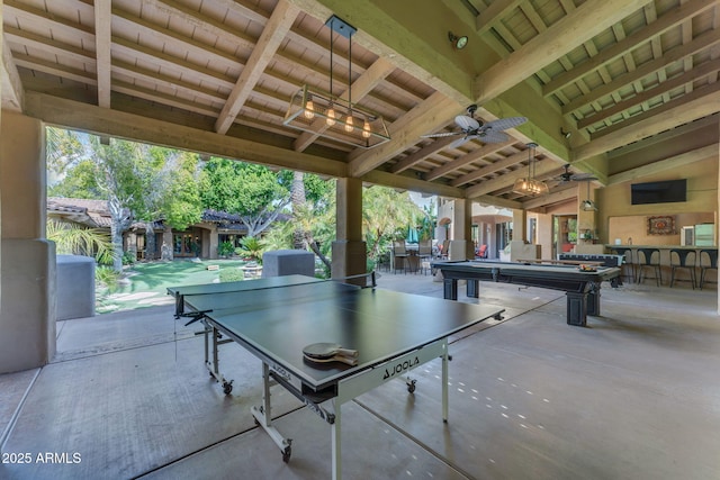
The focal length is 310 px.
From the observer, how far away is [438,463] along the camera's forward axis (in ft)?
6.56

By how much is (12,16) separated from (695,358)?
307 inches

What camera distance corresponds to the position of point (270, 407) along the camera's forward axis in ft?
7.86

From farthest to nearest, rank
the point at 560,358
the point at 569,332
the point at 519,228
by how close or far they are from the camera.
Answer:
the point at 519,228 > the point at 569,332 > the point at 560,358

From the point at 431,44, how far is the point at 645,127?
6.09 meters

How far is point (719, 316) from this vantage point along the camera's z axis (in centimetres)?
545

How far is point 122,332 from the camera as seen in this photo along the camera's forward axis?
180 inches

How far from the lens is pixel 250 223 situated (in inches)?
647

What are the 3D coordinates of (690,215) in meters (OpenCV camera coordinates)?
(10.31, -0.77, 9.64)

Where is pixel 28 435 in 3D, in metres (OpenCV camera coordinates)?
(-2.40, 1.42, 2.24)

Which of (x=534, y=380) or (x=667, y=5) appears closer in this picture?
(x=534, y=380)

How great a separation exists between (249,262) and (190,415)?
1009 centimetres

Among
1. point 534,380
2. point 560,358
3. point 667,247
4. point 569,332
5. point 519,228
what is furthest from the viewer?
point 519,228

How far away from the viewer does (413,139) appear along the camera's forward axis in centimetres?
508

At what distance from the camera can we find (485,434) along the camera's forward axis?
2275mm

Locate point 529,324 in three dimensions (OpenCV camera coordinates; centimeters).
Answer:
(275, 137, 502)

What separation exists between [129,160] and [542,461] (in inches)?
435

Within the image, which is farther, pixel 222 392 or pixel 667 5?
pixel 667 5

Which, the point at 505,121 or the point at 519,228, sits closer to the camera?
the point at 505,121

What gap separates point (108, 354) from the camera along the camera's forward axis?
3.71 metres

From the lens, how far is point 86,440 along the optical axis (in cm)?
220

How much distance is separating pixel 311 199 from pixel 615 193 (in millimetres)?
11871

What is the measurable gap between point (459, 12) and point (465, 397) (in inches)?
166
